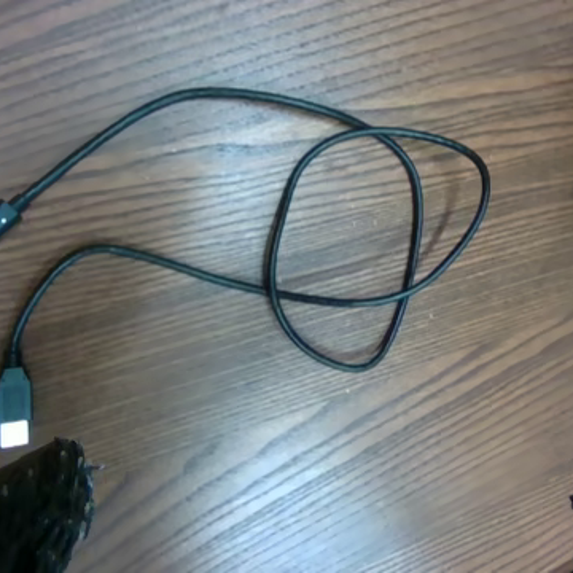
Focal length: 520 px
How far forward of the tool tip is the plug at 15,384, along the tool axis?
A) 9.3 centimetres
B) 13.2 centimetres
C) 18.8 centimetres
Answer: B
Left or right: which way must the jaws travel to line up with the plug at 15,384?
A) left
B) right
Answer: A
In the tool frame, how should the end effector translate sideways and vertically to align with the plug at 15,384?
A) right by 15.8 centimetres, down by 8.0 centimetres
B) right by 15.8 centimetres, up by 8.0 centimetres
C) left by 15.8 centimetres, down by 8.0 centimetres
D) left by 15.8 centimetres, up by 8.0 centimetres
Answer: C
